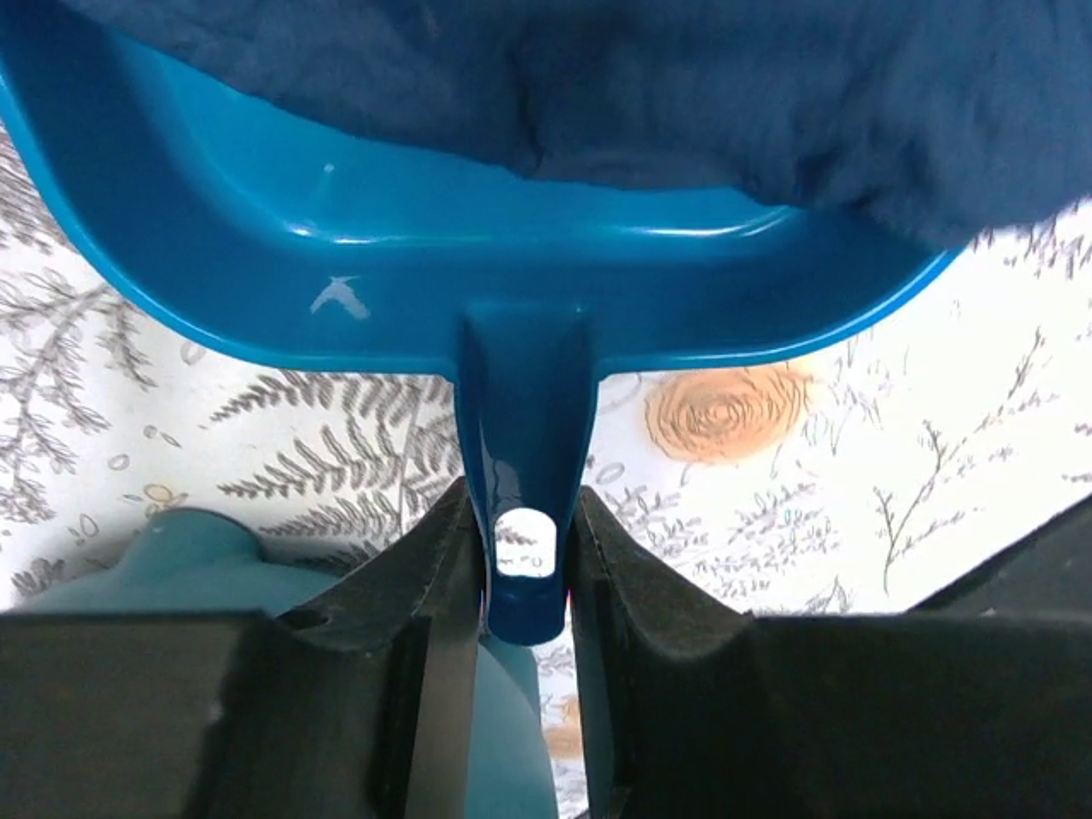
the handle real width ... 19 millimeters
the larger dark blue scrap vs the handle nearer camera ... the larger dark blue scrap
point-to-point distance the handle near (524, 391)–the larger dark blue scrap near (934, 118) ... 63 millimeters
